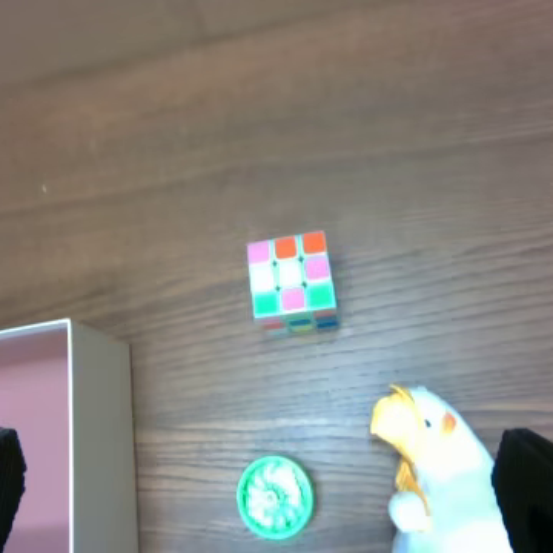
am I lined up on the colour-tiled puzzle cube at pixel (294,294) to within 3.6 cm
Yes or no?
No
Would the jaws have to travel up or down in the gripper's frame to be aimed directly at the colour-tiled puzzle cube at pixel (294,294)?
Down
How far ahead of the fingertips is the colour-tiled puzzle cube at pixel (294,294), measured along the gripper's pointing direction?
22.9 cm
